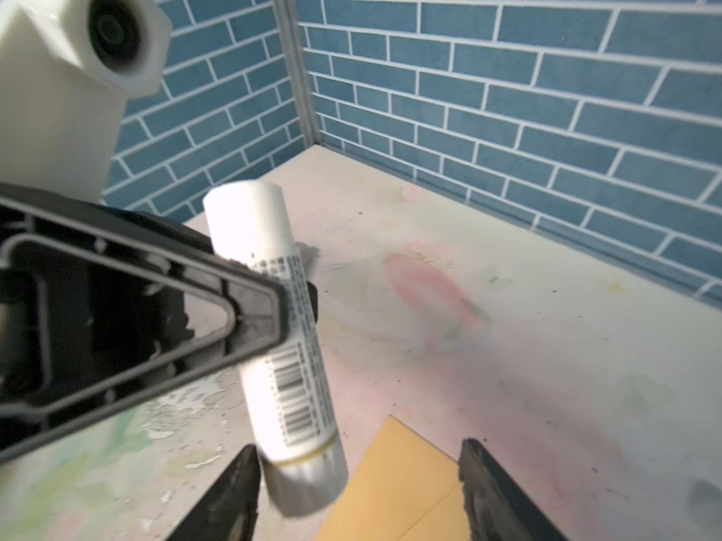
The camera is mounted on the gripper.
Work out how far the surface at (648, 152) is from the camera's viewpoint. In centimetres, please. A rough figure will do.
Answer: 37
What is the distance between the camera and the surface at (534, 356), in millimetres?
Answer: 358
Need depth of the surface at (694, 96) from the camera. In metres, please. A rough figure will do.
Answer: 0.32
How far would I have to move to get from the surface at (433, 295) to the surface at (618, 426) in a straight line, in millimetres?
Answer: 229
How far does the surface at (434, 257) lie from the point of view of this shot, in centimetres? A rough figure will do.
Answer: 48
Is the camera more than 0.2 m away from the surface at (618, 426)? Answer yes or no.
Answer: Yes
